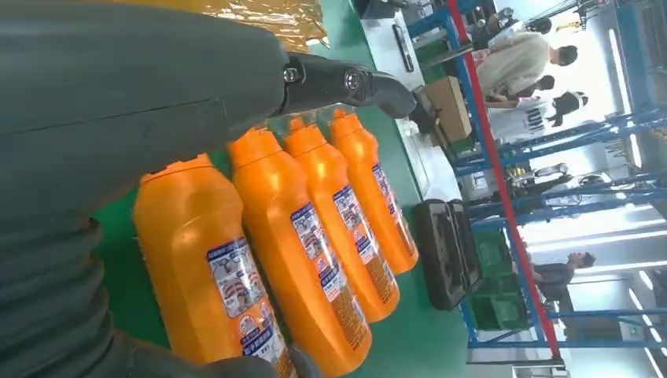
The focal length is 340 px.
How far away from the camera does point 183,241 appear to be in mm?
225

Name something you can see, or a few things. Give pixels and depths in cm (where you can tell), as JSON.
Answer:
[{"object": "palm", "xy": [118, 118]}, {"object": "bottle", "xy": [204, 261], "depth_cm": 23.1}]

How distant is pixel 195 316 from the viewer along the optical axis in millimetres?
225

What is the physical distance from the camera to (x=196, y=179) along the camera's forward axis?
0.784 ft

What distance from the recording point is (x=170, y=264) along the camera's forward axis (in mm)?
223

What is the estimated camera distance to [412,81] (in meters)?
1.066

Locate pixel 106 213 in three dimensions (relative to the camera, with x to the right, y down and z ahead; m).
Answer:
(-0.167, 0.016, 0.239)

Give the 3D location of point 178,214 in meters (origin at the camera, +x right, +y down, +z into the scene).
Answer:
(-0.108, 0.016, 0.226)

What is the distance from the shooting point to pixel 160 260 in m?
0.225

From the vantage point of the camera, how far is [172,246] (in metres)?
0.223

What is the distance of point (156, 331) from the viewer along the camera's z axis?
24.8 centimetres

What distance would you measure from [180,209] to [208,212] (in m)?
0.018
